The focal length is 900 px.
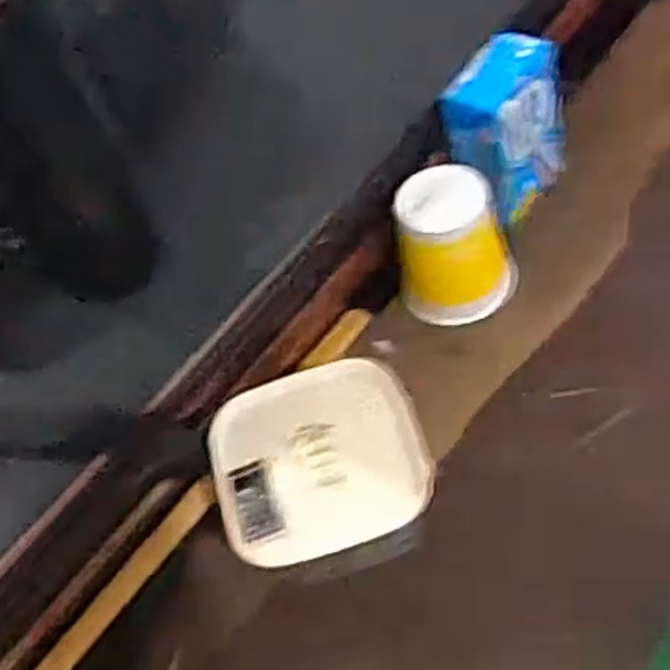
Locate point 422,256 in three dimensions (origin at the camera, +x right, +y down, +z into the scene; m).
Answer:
(0.052, -0.046, 0.549)

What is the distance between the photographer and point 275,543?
472mm

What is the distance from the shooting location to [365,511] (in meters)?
0.47

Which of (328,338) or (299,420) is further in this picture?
(328,338)

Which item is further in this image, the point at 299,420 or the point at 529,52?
the point at 529,52

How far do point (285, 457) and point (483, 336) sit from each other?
165 mm

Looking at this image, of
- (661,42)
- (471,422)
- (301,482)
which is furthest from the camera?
(661,42)

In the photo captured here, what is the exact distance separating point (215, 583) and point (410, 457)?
0.14 m

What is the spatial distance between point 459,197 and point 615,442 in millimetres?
173

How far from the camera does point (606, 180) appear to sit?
64.8 centimetres

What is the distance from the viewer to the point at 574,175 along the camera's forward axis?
66.1cm

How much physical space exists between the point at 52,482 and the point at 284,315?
163 millimetres

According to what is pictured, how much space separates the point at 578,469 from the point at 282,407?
0.18 metres

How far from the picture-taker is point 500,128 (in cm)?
56.1

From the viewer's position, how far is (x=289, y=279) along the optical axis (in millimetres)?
533

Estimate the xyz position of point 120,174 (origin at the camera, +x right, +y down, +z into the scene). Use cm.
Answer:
(-12.1, -9.0, 51.5)

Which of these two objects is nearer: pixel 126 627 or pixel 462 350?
pixel 126 627

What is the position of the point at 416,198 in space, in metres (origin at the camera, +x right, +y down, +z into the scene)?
(0.049, -0.082, 0.559)

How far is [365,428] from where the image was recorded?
50.4cm

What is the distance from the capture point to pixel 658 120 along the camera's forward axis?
2.169ft

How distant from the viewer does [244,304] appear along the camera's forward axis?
0.52 meters

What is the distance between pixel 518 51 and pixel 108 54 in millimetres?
253

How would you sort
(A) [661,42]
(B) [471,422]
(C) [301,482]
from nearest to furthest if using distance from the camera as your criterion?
(C) [301,482], (B) [471,422], (A) [661,42]
